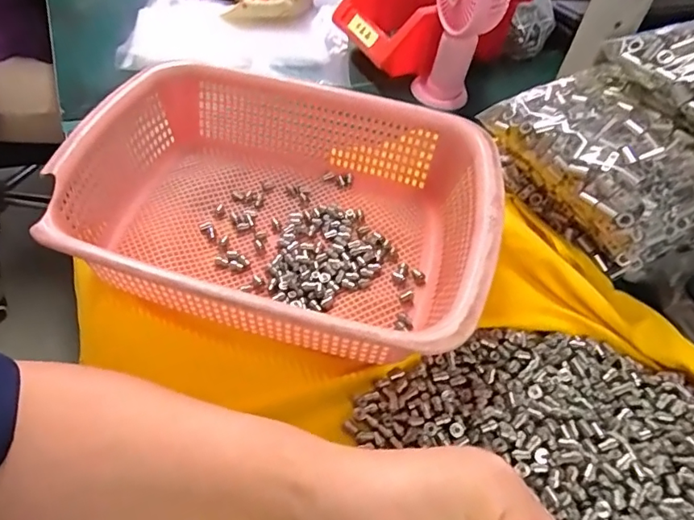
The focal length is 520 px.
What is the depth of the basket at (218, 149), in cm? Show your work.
Edge pixels: (56, 152), (498, 262)
Real size ≈ 33.5 cm
Apparent size = √((498 − 56)² + (262 − 152)²) = 455 px
Depth = focal length × real size / apparent size = 520 × 33.5 / 455 = 38.3 cm
